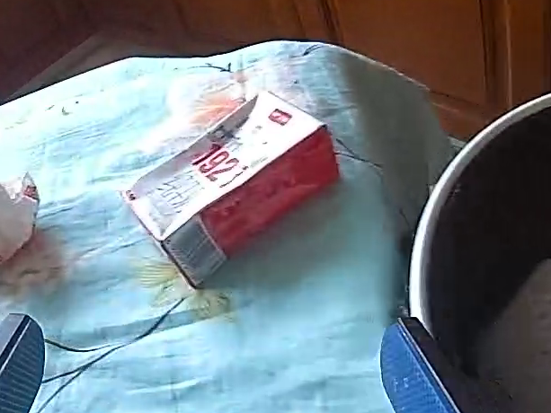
[INFO] width across the red carton: 4.8 cm
[INFO] distance camera to the red carton: 21.5 cm
[INFO] the red carton maximum length: 7.9 cm
